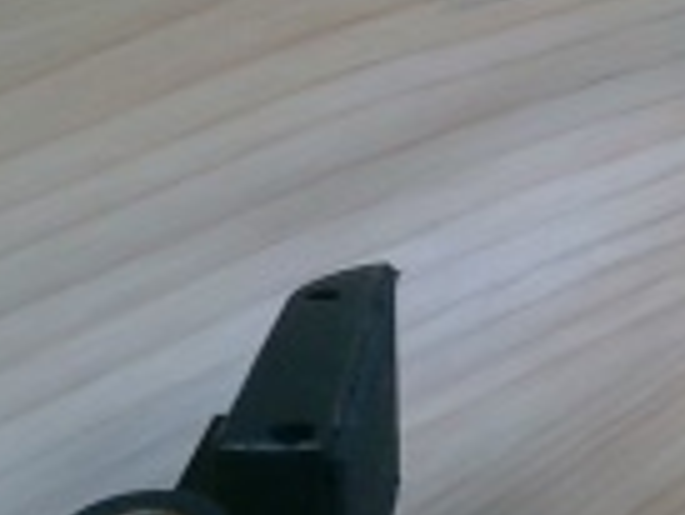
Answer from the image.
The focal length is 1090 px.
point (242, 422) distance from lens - 3 inches
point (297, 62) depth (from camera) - 7 inches
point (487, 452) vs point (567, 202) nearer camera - Point (487, 452)
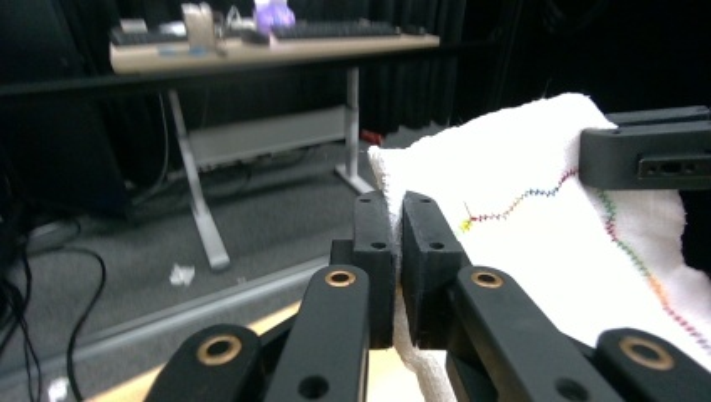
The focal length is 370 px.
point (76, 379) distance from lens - 38 inches
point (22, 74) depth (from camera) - 43 inches
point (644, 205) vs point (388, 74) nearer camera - Point (644, 205)
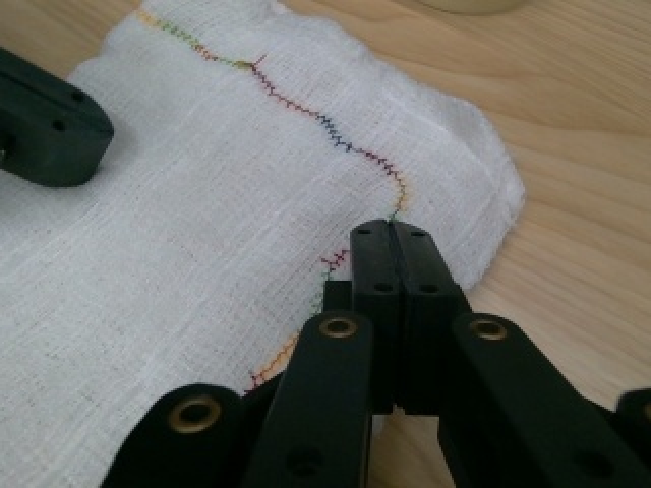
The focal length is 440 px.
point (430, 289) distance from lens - 3 inches
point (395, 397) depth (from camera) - 3 inches
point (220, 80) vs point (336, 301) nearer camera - Point (336, 301)
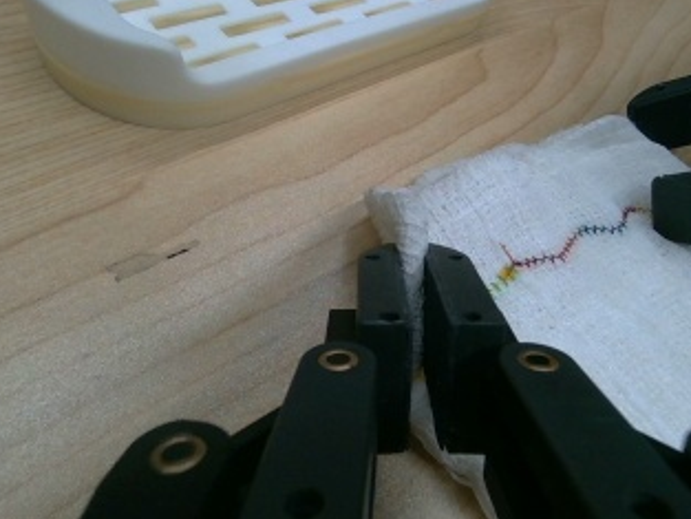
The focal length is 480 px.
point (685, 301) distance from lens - 4 inches
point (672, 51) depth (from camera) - 9 inches
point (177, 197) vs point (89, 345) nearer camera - Point (89, 345)
